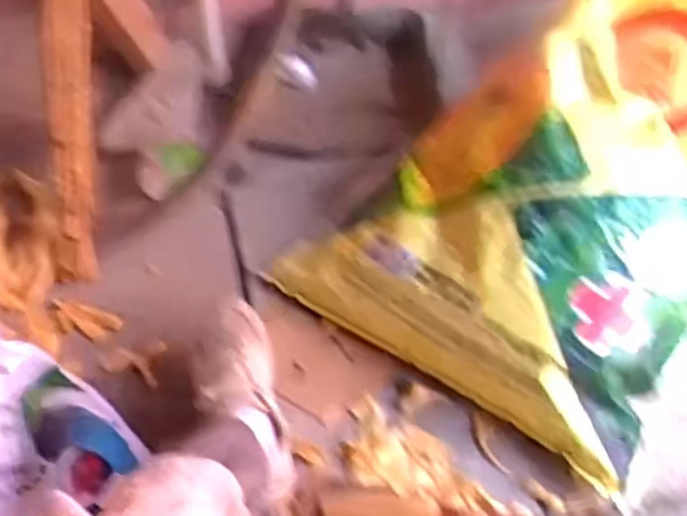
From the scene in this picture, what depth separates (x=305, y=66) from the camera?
4.069ft

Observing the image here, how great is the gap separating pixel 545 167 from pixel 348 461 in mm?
388

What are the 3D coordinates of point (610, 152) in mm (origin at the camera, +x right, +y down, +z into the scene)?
(283, -109, 930)

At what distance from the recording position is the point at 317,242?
1.011 metres

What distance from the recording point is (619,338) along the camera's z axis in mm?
877

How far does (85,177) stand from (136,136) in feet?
0.743

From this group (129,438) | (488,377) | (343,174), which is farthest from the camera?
(343,174)

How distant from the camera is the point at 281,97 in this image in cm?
125.5

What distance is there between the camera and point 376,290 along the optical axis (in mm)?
958

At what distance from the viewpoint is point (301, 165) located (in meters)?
1.102

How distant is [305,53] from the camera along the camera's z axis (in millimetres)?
1294

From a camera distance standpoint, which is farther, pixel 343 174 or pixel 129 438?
pixel 343 174

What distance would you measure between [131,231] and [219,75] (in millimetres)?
307

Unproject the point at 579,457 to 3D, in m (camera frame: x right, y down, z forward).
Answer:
(0.257, 0.225, 0.899)

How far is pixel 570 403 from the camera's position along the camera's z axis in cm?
88.1

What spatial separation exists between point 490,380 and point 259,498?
308 mm

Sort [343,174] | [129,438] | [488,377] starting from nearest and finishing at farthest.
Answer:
[129,438] → [488,377] → [343,174]

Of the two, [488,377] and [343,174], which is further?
[343,174]

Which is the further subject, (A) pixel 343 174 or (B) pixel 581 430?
(A) pixel 343 174

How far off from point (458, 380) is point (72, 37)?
1.889 feet

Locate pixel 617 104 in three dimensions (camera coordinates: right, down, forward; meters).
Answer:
(0.284, -0.158, 0.920)

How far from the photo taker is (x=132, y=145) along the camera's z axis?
3.671 feet

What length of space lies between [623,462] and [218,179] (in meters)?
0.612
